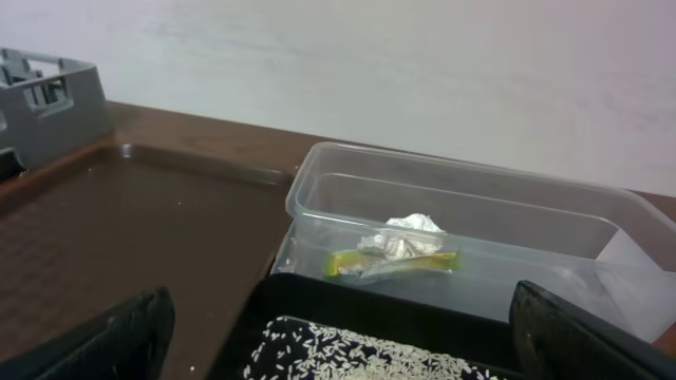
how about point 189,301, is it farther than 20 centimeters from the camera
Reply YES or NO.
YES
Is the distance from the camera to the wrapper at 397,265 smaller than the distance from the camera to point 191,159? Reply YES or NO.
YES
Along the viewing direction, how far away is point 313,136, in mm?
597
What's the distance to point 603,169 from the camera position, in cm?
54.1
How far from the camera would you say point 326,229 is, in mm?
274
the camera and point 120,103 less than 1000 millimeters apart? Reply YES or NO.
YES
